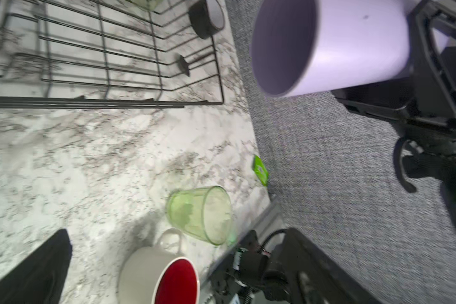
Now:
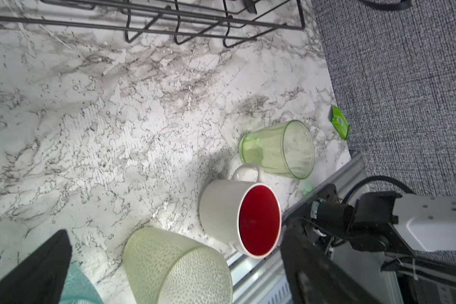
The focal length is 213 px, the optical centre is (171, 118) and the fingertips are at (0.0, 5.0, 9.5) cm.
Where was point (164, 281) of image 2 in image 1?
out of view
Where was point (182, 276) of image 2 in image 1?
out of view
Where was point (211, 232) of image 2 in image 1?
out of view
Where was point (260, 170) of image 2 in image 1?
[182, 237]
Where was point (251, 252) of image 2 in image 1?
out of view
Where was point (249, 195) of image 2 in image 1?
[168, 271]
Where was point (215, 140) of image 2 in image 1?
[142, 204]
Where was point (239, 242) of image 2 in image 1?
out of view
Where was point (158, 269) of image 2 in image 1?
out of view
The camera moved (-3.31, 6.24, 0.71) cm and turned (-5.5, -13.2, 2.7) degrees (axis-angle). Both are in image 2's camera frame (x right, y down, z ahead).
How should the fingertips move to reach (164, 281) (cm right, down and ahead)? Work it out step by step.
In image 1: out of view, so can't triangulate
Depth by eye ~ 16.2 cm
Right of the camera ~ -0.6 cm
Down from the camera ~ 11.6 cm
From the fingertips = (right, down, depth) - fingertips = (-0.6, 11.6, 16.2) - (0.0, 5.0, 9.5) = (-0.6, 6.6, 6.7) cm
Would the fingertips close on that exact spot? no
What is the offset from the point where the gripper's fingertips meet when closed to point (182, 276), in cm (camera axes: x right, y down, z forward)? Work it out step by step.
In image 1: out of view, so can't triangulate
Depth by eye ~ 17.5 cm
Right of the camera ~ 0.9 cm
Down from the camera ~ 12.1 cm
From the fingertips = (right, down, depth) - fingertips = (0.9, 12.1, 17.5) - (0.0, 5.0, 9.5) = (0.9, 7.1, 8.0) cm
Would the fingertips close on that exact spot? no
